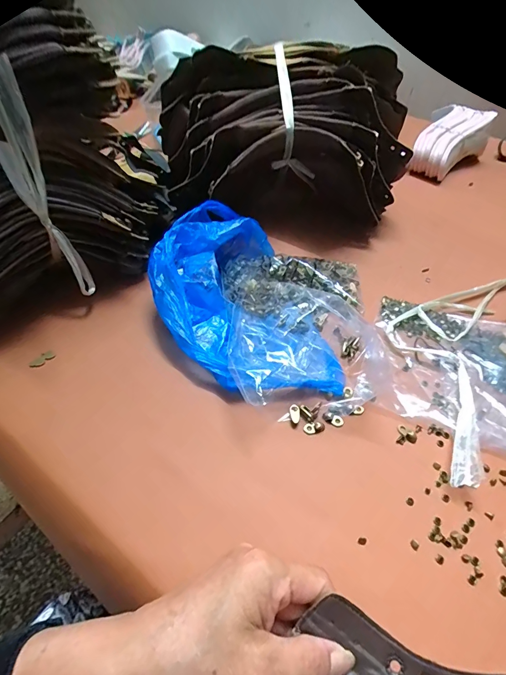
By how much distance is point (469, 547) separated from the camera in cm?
25.4

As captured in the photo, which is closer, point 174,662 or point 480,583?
point 174,662

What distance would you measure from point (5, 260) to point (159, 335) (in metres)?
0.16

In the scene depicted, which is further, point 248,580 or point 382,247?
point 382,247

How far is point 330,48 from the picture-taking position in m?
0.43

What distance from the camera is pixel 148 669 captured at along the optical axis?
16.0cm

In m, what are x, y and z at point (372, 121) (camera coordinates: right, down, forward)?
(0.142, -0.256, 0.420)

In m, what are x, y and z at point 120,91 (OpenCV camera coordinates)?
(-0.357, -0.662, 0.951)

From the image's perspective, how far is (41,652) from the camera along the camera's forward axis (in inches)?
6.83

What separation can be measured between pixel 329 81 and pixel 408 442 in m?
0.42

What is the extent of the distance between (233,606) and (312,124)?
47.9 cm

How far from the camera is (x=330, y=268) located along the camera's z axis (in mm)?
432

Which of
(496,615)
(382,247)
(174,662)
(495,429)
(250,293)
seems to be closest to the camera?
(174,662)

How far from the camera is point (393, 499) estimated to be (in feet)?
0.90

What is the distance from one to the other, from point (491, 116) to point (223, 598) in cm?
80.7

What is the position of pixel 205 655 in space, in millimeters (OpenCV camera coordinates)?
(-22, 146, 162)

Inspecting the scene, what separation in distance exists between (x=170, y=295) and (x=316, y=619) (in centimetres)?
27.6

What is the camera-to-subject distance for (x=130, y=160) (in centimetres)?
39.4

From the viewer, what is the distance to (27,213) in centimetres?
33.1

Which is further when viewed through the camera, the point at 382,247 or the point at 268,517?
the point at 382,247

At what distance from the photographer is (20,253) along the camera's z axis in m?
0.34

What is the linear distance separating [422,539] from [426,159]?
594mm

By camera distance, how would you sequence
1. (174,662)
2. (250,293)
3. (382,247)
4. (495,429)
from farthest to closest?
1. (382,247)
2. (250,293)
3. (495,429)
4. (174,662)
